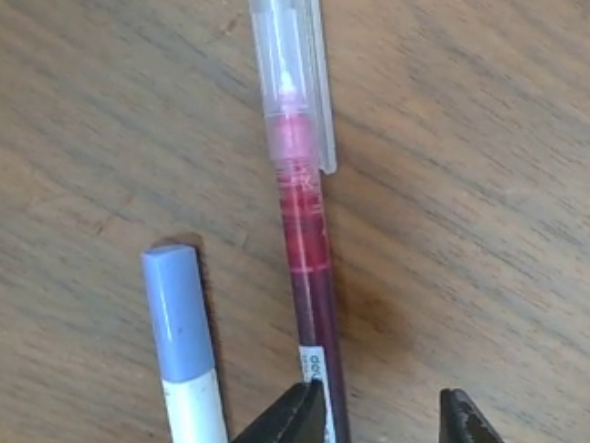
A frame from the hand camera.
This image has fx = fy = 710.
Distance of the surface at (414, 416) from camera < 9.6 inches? yes
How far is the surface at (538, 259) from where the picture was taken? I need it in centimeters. 16.8 centimeters
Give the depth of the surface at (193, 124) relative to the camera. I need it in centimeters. 17.1 centimeters
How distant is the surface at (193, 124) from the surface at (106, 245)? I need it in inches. 1.4 inches
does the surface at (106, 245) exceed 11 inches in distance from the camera no
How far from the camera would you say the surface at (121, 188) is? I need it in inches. 6.9 inches
